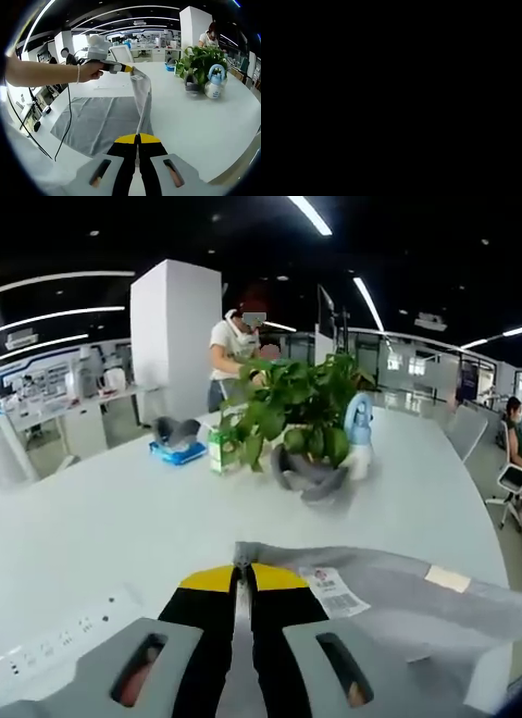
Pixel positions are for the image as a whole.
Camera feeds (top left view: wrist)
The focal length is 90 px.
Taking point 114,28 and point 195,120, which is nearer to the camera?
point 195,120

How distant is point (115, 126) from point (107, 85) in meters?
0.387

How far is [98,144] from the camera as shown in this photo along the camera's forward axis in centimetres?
25.7

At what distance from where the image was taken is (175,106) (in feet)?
1.248

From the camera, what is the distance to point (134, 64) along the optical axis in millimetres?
1010

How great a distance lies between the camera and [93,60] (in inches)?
9.03

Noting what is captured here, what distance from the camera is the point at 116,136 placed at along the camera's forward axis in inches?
11.31

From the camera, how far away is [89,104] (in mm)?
459

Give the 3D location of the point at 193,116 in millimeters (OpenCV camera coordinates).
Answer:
(264, 94, 314)

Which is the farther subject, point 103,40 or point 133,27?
point 133,27

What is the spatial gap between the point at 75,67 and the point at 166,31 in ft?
23.462

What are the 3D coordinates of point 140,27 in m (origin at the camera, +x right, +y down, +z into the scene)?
(0.427, -5.229, 5.107)

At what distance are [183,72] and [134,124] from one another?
18.88 inches

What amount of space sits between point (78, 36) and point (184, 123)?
6.377m

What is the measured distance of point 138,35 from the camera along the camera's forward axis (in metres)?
5.352

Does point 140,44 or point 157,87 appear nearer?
point 157,87

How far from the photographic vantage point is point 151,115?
0.355 m
